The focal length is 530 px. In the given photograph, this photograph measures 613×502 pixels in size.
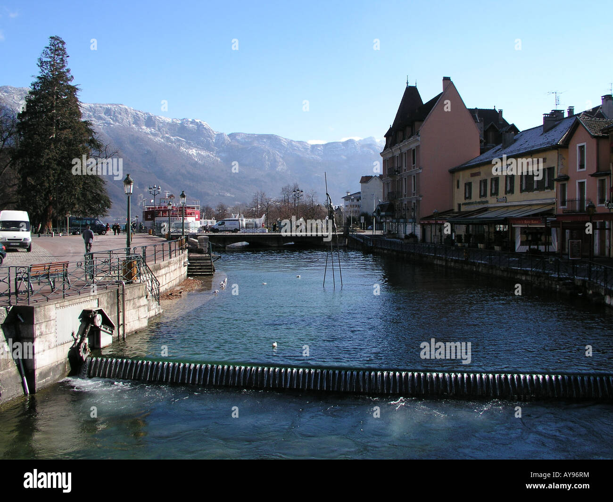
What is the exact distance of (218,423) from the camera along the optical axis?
1221 cm

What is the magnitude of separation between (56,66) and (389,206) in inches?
1871

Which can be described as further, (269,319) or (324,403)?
(269,319)

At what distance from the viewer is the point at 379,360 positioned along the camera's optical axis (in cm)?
1597

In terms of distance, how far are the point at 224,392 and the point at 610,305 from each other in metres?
18.2

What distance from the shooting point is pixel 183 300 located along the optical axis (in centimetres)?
2805

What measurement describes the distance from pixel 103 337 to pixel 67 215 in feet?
162

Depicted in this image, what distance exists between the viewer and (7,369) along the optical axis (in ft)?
43.5

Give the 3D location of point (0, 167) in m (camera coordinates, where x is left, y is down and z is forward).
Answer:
(40.21, -10.98, 69.69)

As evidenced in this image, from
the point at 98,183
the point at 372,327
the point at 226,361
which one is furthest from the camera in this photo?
the point at 98,183

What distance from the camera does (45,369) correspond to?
14328 millimetres

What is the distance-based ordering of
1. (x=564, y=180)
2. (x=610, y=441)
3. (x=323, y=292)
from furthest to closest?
(x=564, y=180)
(x=323, y=292)
(x=610, y=441)

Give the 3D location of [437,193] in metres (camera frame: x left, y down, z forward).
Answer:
(-16.14, -7.10, 65.38)

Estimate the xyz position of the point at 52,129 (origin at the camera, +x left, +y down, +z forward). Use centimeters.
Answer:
(2778, -1326, 5797)

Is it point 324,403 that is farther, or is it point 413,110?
point 413,110

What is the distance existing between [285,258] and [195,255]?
18.4 metres

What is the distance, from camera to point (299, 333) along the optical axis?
65.6 feet

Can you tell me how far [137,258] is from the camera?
21.9 metres

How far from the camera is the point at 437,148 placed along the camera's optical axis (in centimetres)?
6525

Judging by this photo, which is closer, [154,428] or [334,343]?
[154,428]

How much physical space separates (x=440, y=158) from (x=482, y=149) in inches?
316

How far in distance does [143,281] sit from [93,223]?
46.8 m

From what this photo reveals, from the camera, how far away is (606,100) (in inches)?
1652
